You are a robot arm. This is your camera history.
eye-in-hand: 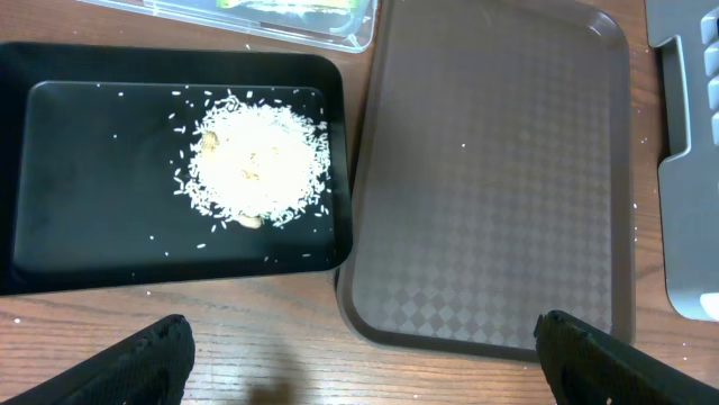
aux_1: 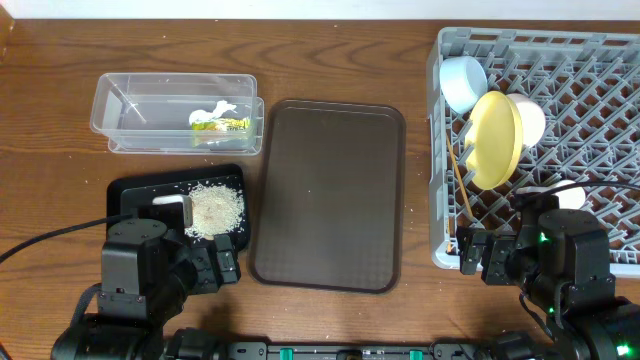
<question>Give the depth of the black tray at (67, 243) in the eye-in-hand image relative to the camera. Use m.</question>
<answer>~0.286 metres</answer>
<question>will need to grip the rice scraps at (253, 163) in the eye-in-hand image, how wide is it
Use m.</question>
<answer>~0.119 metres</answer>
